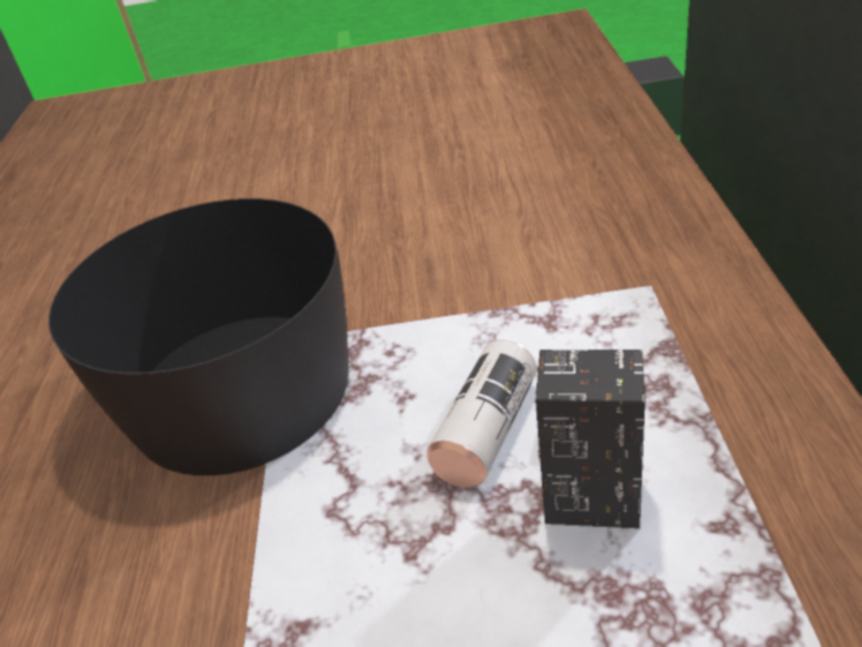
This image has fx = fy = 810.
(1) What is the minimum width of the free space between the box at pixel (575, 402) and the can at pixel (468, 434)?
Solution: Roughly 3.8 cm.
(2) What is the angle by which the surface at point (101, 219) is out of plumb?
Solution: Roughly 90 deg.
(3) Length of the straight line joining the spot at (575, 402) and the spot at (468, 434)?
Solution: Roughly 12.9 cm.
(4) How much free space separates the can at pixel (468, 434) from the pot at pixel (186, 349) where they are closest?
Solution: Roughly 11.1 cm.
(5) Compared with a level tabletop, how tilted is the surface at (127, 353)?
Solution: Roughly 80 deg.
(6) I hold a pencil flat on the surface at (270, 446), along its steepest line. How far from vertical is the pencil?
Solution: Roughly 11 deg.
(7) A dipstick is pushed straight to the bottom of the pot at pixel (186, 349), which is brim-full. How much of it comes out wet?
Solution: Roughly 13.8 cm.
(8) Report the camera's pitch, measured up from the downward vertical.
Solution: Roughly 51 deg.
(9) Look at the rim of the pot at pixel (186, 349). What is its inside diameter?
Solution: Roughly 25.0 cm.
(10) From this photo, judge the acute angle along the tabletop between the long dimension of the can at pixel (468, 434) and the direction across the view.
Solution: Roughly 66 deg.
